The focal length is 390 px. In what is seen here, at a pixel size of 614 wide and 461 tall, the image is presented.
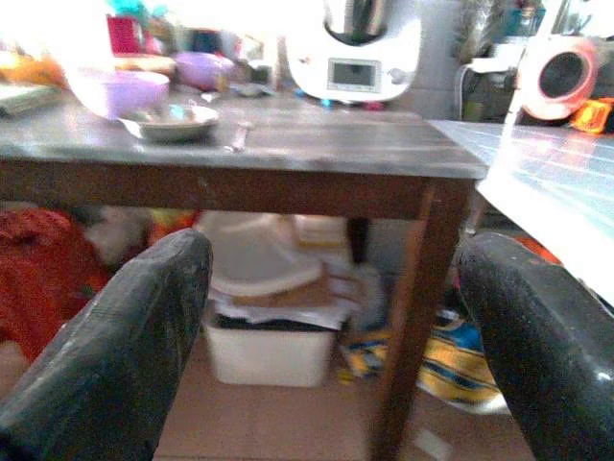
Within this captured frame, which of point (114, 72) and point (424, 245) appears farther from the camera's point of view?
point (114, 72)

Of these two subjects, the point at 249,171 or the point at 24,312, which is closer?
the point at 249,171

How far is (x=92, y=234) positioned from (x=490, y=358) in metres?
1.169

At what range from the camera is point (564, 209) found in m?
0.373

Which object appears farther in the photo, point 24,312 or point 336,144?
point 24,312

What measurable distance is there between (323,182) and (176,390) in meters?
0.450

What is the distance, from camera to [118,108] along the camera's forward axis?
575 mm

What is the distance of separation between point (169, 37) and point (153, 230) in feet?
1.717

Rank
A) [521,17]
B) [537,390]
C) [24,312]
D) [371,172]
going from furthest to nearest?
[521,17] > [24,312] > [371,172] > [537,390]

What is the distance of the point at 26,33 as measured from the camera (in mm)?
927

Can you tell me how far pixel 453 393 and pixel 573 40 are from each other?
74.4 centimetres

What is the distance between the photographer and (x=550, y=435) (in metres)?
0.065

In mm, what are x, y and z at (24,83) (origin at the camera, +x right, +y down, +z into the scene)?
(-586, -295, 800)

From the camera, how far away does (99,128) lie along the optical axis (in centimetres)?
57.3

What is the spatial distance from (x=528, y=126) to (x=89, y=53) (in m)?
0.886

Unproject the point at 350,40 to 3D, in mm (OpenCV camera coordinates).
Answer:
(98, -409, 855)

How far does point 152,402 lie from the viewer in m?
0.067

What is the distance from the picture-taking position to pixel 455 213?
1.790ft

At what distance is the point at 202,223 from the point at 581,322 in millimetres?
1159

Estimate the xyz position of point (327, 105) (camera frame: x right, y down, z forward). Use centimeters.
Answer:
(4.6, -26.2, 84.3)

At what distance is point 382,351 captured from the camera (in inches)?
37.75

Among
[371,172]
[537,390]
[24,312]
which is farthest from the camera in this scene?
[24,312]

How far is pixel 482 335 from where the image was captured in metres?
0.089
